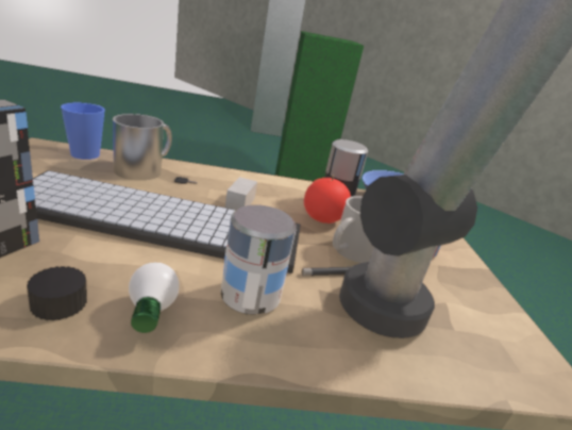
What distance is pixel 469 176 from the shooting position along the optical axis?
39.4 cm

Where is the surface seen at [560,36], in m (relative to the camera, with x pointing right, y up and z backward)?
(0.213, 0.138, -0.315)

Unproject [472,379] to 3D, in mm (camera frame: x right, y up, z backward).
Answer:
(203, -178, -440)

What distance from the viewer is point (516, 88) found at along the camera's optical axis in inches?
13.41

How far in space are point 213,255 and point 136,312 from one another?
17.7 cm

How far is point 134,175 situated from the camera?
72.2cm

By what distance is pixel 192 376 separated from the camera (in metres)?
0.377

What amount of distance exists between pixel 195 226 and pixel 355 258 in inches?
9.65

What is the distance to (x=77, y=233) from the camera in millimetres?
546

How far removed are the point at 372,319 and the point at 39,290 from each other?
35.6cm

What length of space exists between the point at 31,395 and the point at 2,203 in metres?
0.944

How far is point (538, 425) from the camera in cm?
42.2

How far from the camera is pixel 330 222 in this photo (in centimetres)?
69.7

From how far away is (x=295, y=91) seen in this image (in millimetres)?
2012

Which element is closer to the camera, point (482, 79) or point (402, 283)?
point (482, 79)

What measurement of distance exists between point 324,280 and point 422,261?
0.147 meters

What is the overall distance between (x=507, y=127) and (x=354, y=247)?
0.949ft

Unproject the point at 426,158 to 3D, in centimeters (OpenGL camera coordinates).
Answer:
(14.1, 5.7, -40.5)

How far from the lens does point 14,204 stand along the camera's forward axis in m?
0.465
